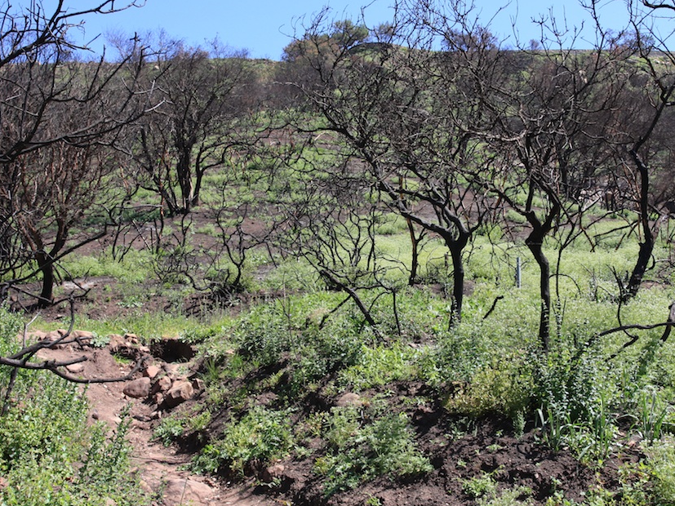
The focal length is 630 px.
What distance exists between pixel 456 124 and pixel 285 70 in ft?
84.3

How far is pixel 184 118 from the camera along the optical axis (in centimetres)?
1957

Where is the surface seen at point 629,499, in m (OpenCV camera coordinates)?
(1.66, 1.40, 3.54)

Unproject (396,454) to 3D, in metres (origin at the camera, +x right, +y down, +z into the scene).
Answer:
(0.44, 1.53, 4.75)

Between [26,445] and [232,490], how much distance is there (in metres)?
1.69

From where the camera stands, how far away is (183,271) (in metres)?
12.5

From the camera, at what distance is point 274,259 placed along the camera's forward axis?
14.4m

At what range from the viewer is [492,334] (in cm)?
601

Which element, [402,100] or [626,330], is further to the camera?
[402,100]

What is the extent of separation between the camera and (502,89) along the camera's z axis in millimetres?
7638

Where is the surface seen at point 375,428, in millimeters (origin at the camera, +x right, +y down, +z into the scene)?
(310, 1412, 5067)

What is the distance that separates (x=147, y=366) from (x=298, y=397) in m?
2.48

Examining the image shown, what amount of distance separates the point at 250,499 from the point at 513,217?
17.9 meters

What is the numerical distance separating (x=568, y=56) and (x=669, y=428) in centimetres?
477

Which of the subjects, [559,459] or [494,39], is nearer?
[559,459]

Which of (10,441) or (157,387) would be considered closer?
(10,441)

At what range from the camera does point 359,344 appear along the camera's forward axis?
685cm

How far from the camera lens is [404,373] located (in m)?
6.06

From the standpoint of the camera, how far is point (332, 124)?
24.6 feet

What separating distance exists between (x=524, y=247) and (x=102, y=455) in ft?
40.3

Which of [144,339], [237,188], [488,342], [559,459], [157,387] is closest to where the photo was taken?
[559,459]

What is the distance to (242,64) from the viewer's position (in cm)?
2942

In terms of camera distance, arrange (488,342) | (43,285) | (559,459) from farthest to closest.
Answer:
(43,285), (488,342), (559,459)
